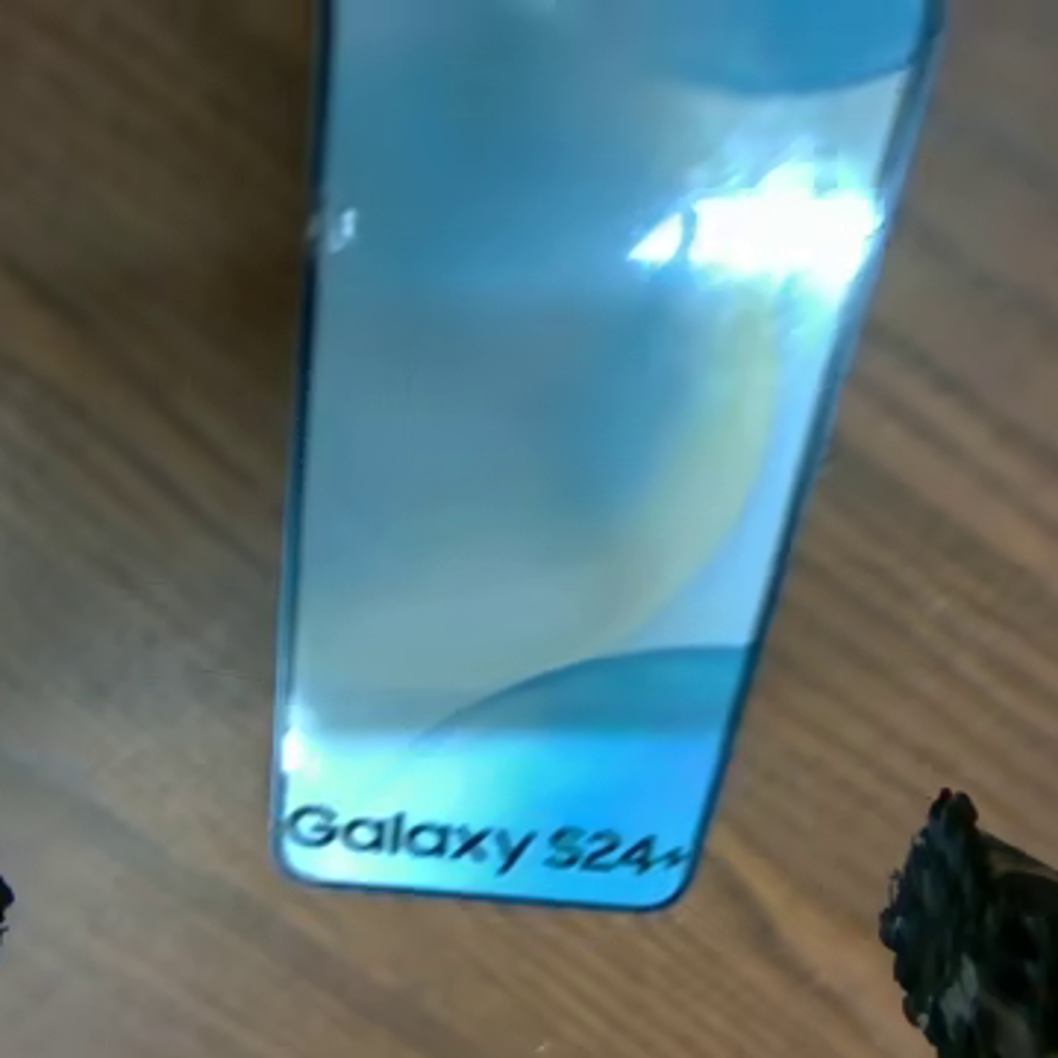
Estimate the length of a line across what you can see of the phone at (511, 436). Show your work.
Actual size ~ 7.5 cm
Opposite edges: (299, 422), (818, 457)
Size in the image = sqrt((818 - 299)**2 + (457 - 422)**2) = 520 px
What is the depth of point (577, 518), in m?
0.14
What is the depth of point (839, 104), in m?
0.12
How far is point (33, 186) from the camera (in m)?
0.13
